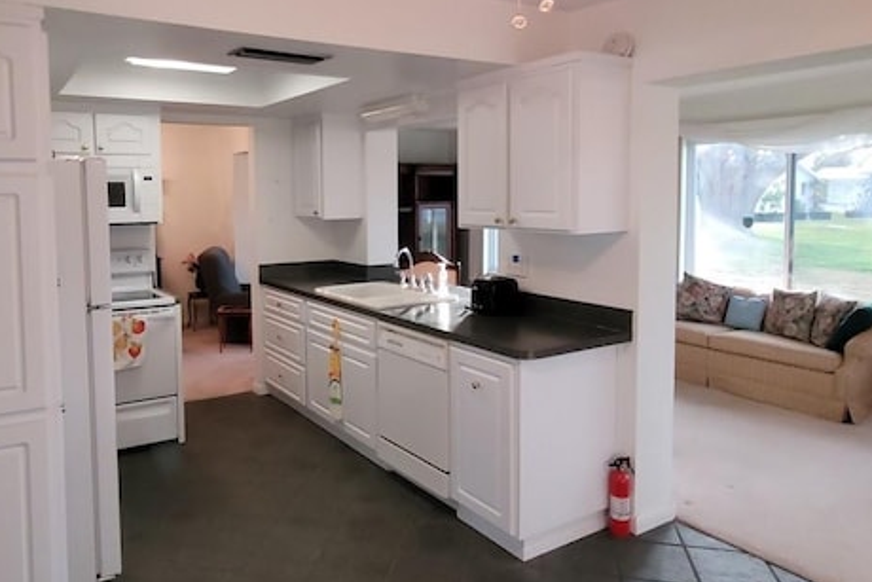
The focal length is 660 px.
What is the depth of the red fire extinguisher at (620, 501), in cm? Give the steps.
Edge pixels: (620, 456), (620, 536)
Real size ~ 36.6 cm
Size in pixels = 536 - 456 = 80 px
Distance = focal length * real size / size in pixels = 660 * 36.6 / 80 = 301.9 cm
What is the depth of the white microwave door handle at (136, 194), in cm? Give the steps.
Edge pixels: (135, 167), (136, 215)
Real size ~ 31.9 cm
Size in pixels = sqrt((136 - 135)**2 + (215 - 167)**2) = 48 px
Distance = focal length * real size / size in pixels = 660 * 31.9 / 48 = 438.6 cm
